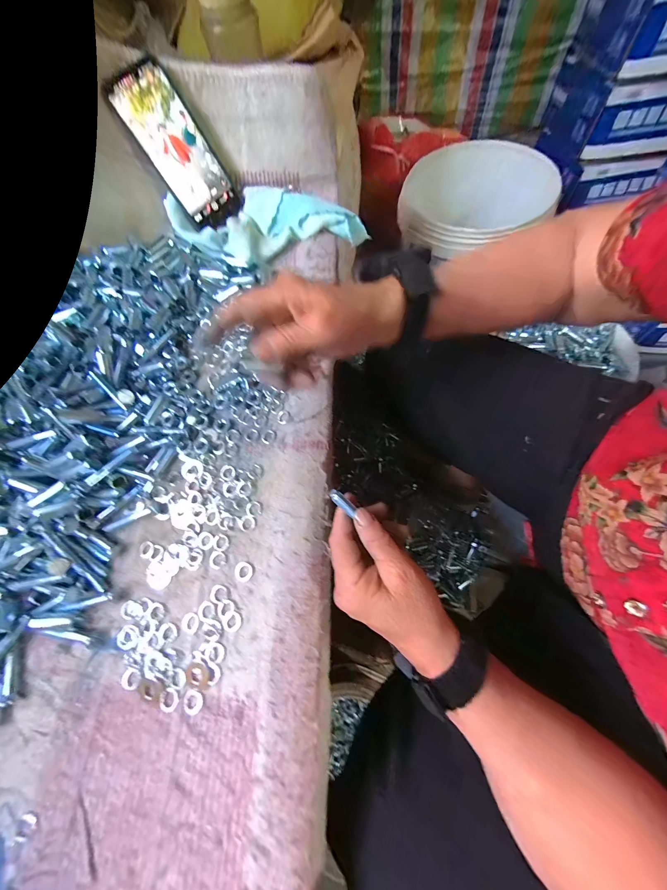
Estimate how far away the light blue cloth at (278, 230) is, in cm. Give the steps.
Opposite edges: (175, 234), (358, 216)
Actual size across the line of sight ≈ 23.7 cm
Apparent size = √((358 − 175)² + (234 − 216)²) = 184 px
Focal length ≈ 290 px
Depth = focal length × actual size / apparent size = 290 × 23.7 / 184 = 37.4 cm
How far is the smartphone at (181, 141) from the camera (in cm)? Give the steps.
Opposite edges: (121, 68), (224, 223)
Actual size across the line of sight ≈ 22.8 cm
Apparent size = √((224 − 121)² + (223 − 68)²) = 186 px
Depth = focal length × actual size / apparent size = 290 × 22.8 / 186 = 35.5 cm
